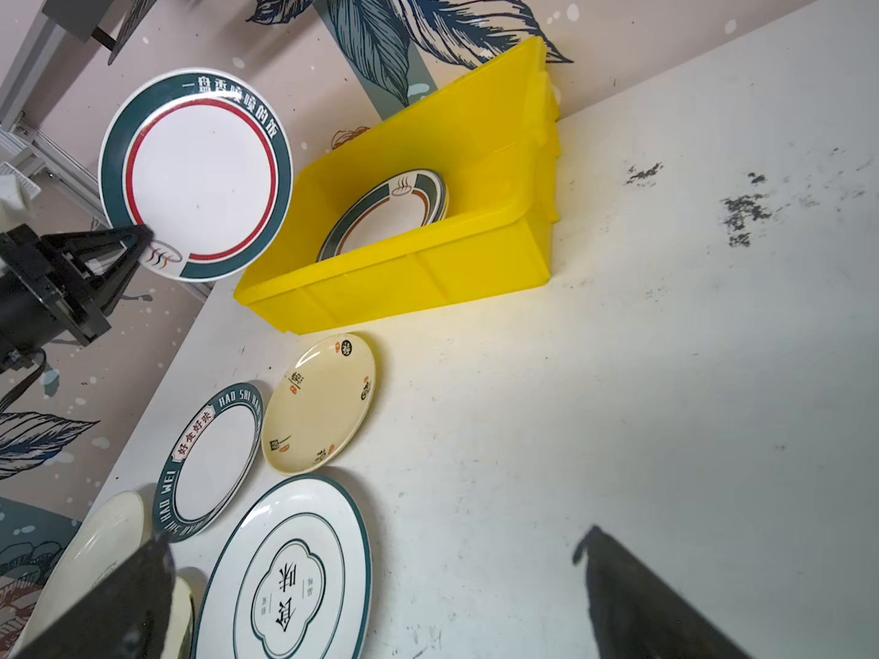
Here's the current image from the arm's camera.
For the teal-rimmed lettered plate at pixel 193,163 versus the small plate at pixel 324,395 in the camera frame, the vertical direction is up.
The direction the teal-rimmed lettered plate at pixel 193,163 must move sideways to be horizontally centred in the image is right.
